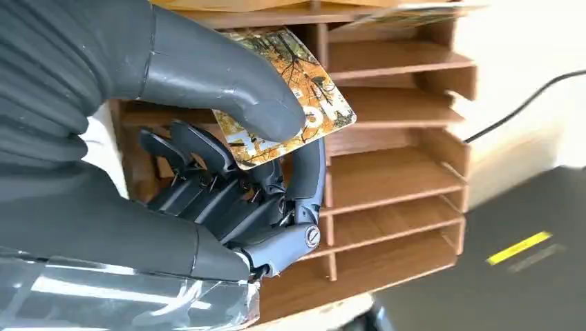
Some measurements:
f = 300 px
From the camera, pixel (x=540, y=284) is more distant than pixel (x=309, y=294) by 86mm.
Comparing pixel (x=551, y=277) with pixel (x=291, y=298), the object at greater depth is pixel (x=551, y=277).
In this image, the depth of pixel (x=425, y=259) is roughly 236mm.
